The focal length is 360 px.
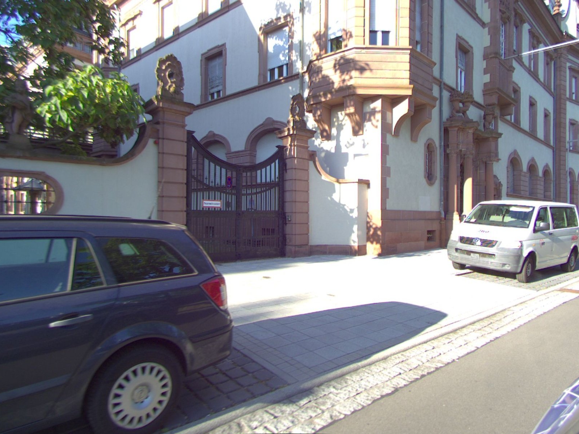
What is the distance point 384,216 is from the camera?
39.8 feet

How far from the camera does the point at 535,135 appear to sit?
24561 mm

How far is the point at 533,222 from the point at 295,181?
254 inches

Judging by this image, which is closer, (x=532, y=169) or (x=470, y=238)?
(x=470, y=238)

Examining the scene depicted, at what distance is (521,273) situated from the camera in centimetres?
857

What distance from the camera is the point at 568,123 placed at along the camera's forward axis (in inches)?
1142

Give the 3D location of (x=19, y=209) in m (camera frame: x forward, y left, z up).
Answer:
(6.95, 5.26, 0.14)

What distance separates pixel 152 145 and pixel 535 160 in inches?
1017

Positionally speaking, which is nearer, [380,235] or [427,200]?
[380,235]

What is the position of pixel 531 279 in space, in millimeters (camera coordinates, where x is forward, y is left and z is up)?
(9251, -6193, -1523)

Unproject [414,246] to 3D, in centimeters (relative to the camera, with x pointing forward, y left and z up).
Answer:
(1340, -464, -105)

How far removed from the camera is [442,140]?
48.9ft

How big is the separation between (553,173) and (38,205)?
33.4 m

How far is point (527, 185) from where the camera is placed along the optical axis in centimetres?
2343

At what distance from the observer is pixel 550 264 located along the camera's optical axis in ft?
30.9

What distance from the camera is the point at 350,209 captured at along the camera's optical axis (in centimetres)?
1212

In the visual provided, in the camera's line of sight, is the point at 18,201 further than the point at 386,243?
No

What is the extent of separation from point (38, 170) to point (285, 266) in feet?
20.2

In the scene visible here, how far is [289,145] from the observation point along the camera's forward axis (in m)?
11.6

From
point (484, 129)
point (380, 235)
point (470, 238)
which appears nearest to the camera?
point (470, 238)

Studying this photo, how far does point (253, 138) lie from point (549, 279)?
11635mm

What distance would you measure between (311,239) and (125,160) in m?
6.26

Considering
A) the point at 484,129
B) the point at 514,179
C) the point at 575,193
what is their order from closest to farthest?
the point at 484,129
the point at 514,179
the point at 575,193
